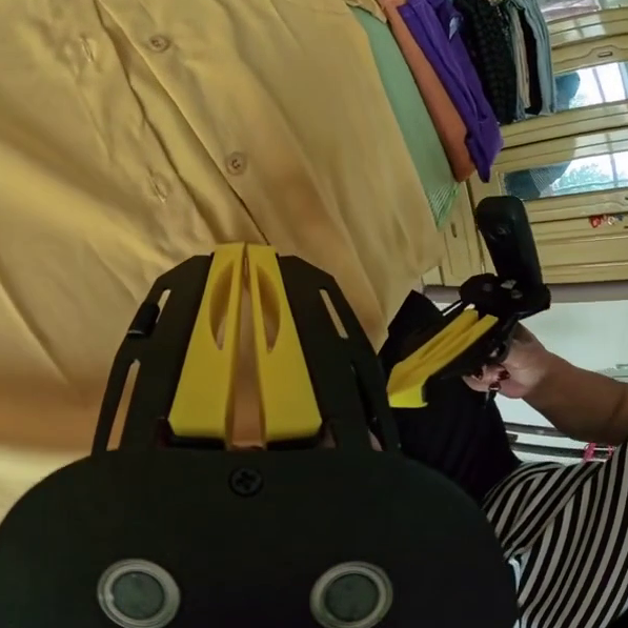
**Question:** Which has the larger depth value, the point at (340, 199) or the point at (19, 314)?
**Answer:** the point at (340, 199)

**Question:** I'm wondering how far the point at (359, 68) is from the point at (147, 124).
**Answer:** 27.4 cm

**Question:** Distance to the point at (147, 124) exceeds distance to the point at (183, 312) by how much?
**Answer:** 3.7 cm

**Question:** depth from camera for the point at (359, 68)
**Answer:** 26.8 cm

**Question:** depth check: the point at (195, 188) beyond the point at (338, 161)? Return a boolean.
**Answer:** false

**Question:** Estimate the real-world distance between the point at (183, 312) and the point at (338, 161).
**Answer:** 21.5 cm

